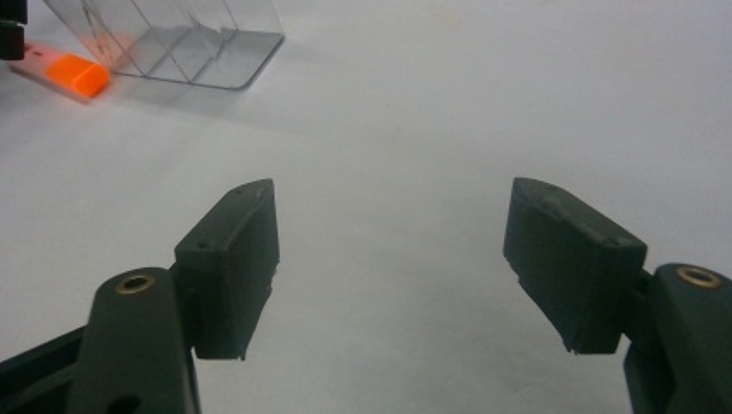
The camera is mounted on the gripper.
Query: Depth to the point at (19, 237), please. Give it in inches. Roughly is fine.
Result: About 8 inches from the camera.
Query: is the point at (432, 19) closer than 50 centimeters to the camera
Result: yes
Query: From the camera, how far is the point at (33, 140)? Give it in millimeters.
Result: About 242 millimeters from the camera.
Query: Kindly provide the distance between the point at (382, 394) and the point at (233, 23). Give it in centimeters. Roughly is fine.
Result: It comes to 21 centimeters.
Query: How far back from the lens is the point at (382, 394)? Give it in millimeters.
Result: That's 125 millimeters.
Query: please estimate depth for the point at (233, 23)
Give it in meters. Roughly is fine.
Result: It's about 0.21 meters away.
